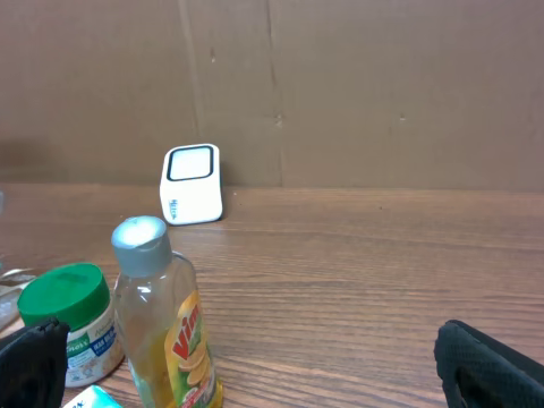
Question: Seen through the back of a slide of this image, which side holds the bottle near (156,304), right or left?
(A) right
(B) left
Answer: (A) right

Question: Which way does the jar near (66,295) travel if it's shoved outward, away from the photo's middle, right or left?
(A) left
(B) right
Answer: (A) left

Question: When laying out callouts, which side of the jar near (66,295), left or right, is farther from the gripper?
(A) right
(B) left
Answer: (B) left

